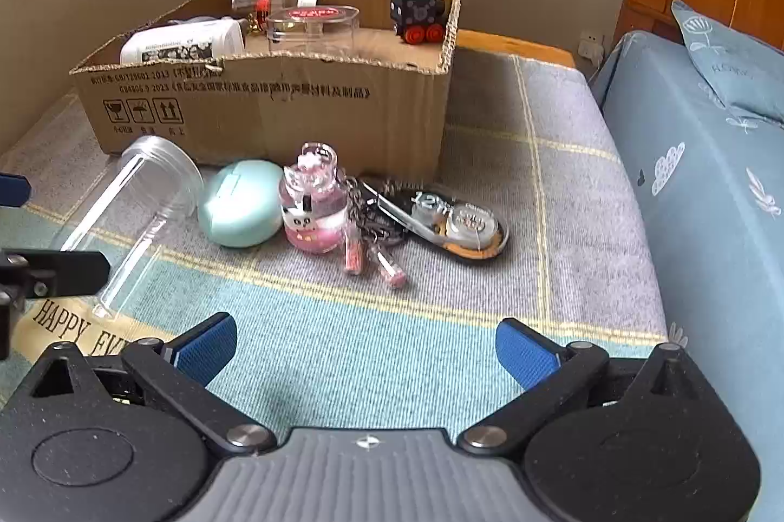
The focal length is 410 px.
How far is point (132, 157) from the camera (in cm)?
19.2
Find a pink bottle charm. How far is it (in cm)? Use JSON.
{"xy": [313, 197], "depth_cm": 18.2}
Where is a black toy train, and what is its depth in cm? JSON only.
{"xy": [415, 9], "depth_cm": 33.2}
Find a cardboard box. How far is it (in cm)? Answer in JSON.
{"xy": [379, 104], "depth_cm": 19.5}
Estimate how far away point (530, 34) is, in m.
1.21
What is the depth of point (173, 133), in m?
0.24
